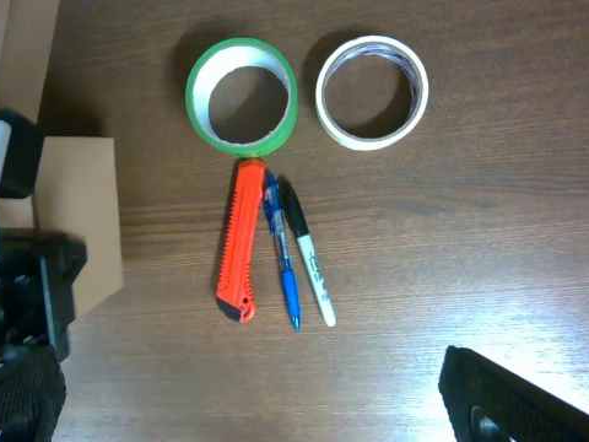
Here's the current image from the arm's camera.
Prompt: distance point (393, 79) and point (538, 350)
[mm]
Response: Best guess: 272 mm.

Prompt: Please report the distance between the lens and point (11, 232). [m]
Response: 0.212 m.

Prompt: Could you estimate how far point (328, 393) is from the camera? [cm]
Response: Depth: 38.0 cm.

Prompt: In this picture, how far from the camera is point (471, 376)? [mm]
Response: Maybe 87 mm.

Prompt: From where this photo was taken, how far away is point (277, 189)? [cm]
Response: About 36.4 cm from the camera.

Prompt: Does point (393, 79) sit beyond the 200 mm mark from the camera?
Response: Yes.

